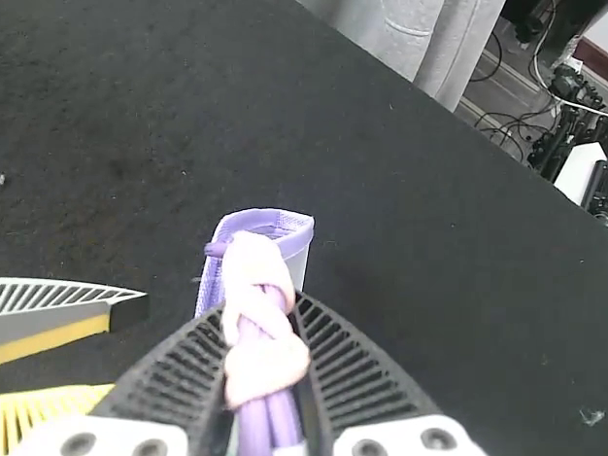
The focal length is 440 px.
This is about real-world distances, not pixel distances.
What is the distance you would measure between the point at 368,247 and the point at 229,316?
0.935 feet

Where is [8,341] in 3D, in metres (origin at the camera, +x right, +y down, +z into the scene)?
(-0.103, 0.040, 0.153)

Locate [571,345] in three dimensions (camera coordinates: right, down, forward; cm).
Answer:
(23.3, 10.3, 38.8)

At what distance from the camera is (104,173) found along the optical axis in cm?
36.1

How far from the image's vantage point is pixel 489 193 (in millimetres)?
422

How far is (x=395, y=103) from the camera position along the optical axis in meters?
0.43

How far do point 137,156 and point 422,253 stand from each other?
0.852 ft

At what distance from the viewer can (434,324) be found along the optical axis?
37.2 cm

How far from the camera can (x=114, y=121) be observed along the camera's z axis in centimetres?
37.7

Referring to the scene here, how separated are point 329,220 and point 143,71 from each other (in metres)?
0.22

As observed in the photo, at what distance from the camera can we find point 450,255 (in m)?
0.40

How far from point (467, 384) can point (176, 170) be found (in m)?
0.30

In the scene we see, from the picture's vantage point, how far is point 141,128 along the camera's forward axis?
1.243ft

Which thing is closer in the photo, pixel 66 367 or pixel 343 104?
pixel 66 367

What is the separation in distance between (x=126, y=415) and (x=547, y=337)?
0.40 metres

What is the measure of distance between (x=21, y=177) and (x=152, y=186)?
0.325 ft

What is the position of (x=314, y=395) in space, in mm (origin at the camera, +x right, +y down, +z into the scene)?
(2, 34, 90)

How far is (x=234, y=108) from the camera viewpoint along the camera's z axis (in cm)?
40.1

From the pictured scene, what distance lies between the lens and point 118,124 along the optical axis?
37.6 cm
